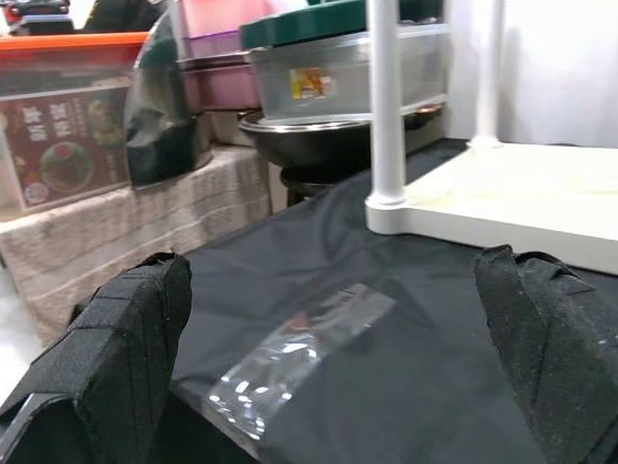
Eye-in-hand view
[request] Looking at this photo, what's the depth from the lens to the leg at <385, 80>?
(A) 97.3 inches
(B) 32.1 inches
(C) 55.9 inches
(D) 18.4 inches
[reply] (D)
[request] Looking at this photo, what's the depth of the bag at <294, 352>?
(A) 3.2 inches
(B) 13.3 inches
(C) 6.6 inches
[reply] (B)
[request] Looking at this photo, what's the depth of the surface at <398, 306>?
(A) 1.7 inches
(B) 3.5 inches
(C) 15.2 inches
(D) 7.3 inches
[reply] (C)
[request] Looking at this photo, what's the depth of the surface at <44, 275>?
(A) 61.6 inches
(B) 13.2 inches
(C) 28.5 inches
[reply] (C)
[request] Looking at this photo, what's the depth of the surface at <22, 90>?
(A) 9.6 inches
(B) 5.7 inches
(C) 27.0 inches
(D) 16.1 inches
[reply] (C)
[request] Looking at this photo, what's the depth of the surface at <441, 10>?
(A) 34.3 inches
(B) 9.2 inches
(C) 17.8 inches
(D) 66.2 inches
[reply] (A)
